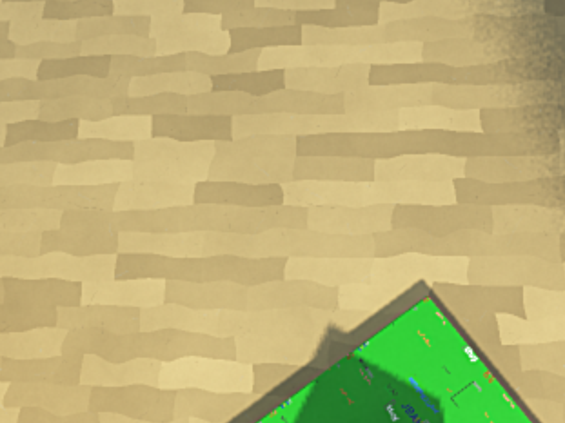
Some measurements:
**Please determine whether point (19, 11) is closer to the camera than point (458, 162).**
Nope

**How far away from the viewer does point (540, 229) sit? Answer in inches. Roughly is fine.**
18

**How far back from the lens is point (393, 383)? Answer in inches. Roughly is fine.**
17

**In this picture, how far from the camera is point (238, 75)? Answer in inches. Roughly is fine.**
20

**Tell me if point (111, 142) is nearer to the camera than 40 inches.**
Yep

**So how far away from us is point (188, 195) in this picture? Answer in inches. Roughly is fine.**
20

